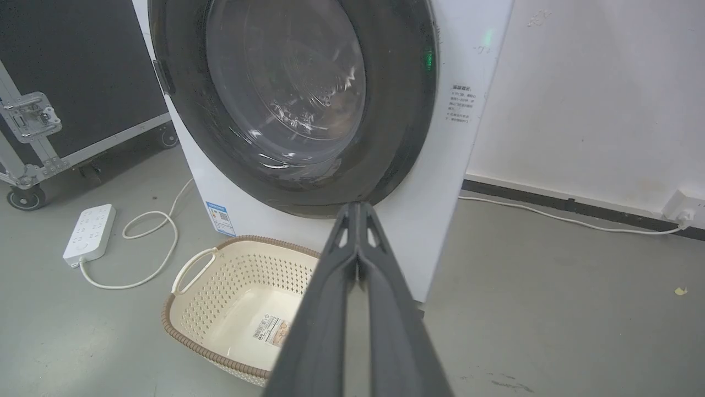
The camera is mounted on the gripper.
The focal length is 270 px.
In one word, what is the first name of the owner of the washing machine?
The photo does not show who owns the washing machine, so the name cannot be determined.
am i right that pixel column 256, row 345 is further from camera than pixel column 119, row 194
no
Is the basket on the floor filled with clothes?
No, it is not.
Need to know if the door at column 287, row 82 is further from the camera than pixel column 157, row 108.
no
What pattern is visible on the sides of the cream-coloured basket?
The sides of the basket have a pattern of small holes arranged in rows.
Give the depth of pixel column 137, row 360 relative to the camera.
The camera sees pixel column 137, row 360 at a depth of 20.8 inches.
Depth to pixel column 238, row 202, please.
The scene depth at pixel column 238, row 202 is 25.9 inches.
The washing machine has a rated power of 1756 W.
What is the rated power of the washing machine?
1756 W
